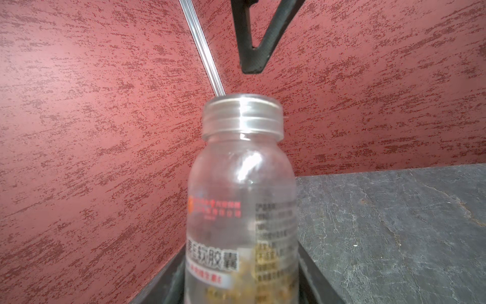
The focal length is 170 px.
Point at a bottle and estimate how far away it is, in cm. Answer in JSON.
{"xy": [242, 243], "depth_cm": 5.8}
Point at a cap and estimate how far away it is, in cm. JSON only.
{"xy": [242, 113], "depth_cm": 6.8}
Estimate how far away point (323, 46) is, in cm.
51.4
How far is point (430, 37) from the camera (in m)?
0.398
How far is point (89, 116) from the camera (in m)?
0.406
